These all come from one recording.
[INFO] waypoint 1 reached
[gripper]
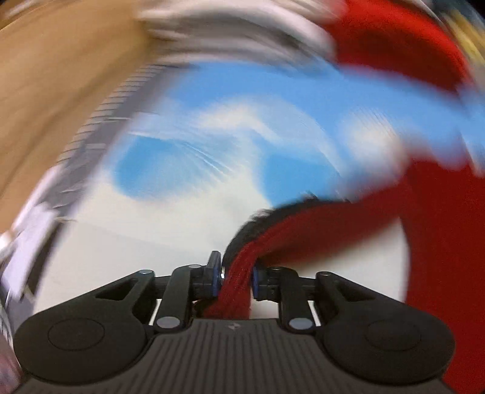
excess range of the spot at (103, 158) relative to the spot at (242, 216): 120 millimetres
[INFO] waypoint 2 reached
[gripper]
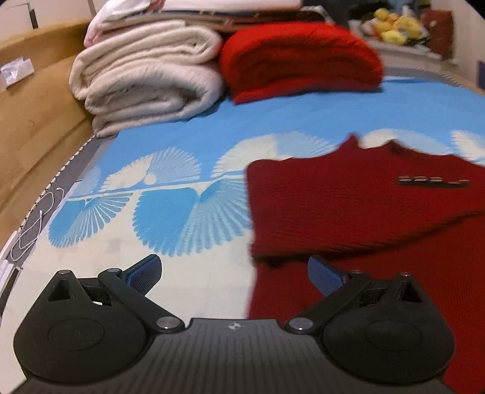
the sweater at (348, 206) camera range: 279 millimetres
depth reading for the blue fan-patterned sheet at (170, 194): 422 millimetres
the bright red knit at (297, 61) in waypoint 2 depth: 587 millimetres
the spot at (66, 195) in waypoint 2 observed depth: 532 millimetres
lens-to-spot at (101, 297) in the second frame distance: 82 millimetres
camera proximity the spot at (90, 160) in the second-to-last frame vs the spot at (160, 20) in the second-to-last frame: the spot at (90, 160) in the second-to-last frame
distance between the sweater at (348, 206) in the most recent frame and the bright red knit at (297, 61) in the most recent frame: 543 millimetres
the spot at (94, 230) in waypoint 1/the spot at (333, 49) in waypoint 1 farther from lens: the spot at (333, 49) in waypoint 1
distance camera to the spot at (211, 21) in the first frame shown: 520 millimetres
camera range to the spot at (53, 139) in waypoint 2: 622 millimetres
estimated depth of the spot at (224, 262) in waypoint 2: 290 millimetres
